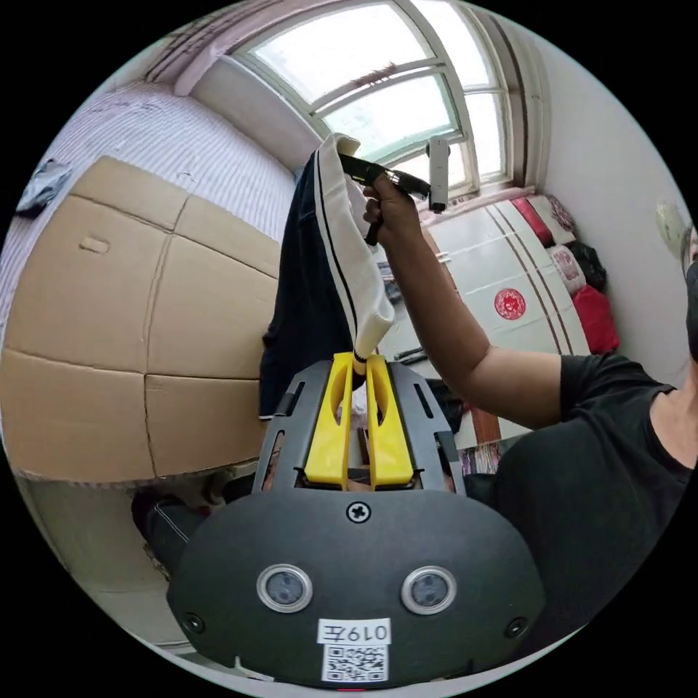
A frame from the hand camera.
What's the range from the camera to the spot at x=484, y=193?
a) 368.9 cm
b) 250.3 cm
b)
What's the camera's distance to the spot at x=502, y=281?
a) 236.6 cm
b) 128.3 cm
a)
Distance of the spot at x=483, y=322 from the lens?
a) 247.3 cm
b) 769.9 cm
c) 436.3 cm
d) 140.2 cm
a)
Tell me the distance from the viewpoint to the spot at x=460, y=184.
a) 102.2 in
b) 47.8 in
a)
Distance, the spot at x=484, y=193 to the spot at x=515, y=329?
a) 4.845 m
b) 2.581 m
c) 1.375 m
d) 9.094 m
b)
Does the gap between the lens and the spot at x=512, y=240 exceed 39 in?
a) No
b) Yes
b)
